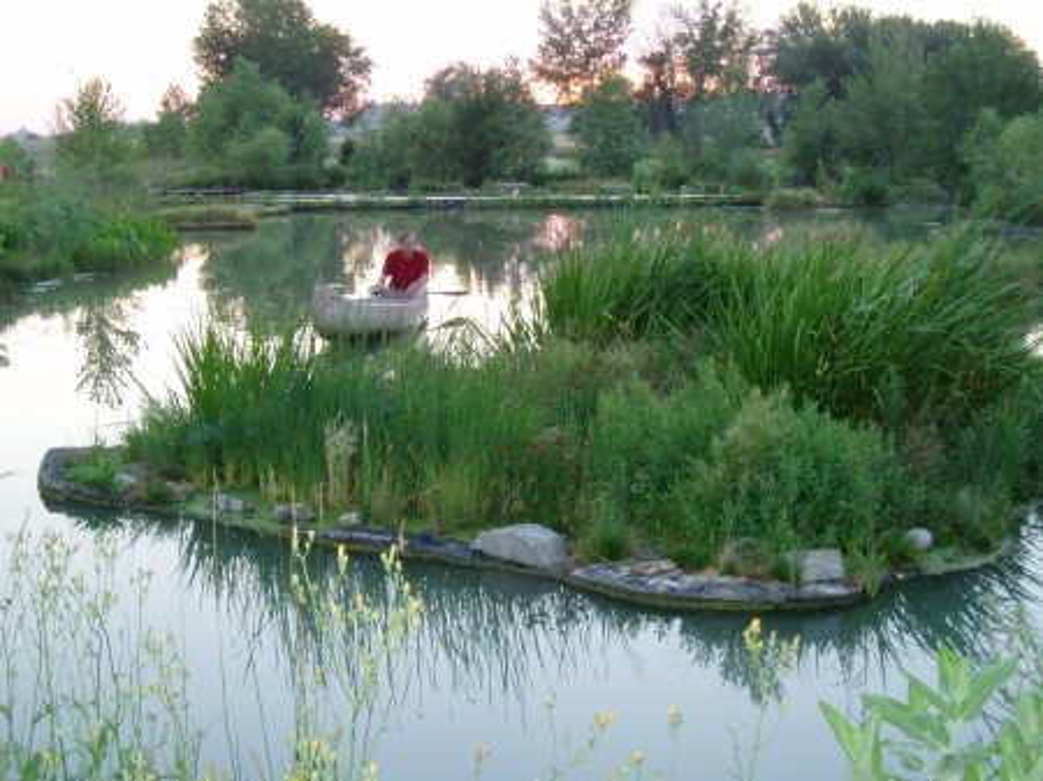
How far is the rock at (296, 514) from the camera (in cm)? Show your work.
Endpoints: (272, 513), (314, 514)
Actual size ≈ 25.3 cm
Apparent size = sqrt((314 - 272)^2 + (514 - 513)^2) = 42 px
Focal length ≈ 1280 px
Depth = focal length * actual size / apparent size = 1280 * 25.3 / 42 = 771.0 cm
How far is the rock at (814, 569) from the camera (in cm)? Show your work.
Endpoints: (789, 566), (843, 562)
Actual size ≈ 28.1 cm
Apparent size = sqrt((843 - 789)^2 + (566 - 562)^2) = 54 px
Depth = focal length * actual size / apparent size = 1280 * 28.1 / 54 = 666.1 cm
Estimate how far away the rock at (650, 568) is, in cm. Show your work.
Endpoints: (628, 571), (677, 566)
Actual size ≈ 25.4 cm
Apparent size = sqrt((677 - 628)^2 + (571 - 566)^2) = 49 px
Depth = focal length * actual size / apparent size = 1280 * 25.4 / 49 = 663.5 cm
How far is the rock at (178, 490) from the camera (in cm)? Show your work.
Endpoints: (163, 488), (195, 488)
Actual size ≈ 19.9 cm
Apparent size = 195 - 163 = 32 px
Depth = focal length * actual size / apparent size = 1280 * 19.9 / 32 = 796.0 cm
